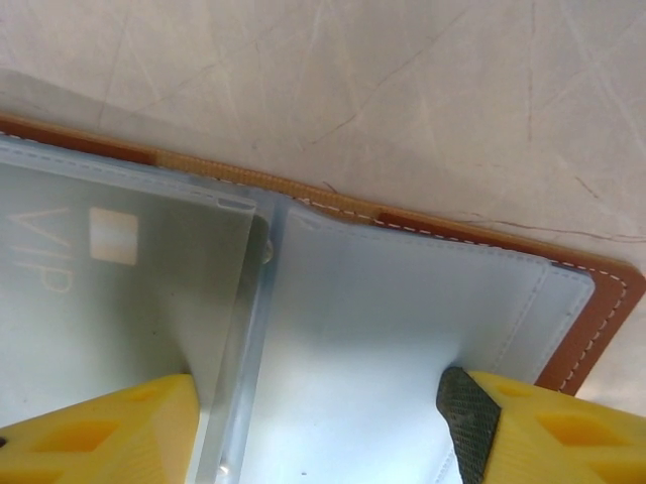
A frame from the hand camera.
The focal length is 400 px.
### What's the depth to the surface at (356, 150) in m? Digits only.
0.074

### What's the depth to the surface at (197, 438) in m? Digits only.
0.099

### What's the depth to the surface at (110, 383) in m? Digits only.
0.092

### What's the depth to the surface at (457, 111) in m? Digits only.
0.070

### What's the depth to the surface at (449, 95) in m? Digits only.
0.069

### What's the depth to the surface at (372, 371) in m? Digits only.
0.088

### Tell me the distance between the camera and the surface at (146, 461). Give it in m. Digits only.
0.067

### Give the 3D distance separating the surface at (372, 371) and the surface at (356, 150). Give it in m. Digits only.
0.048

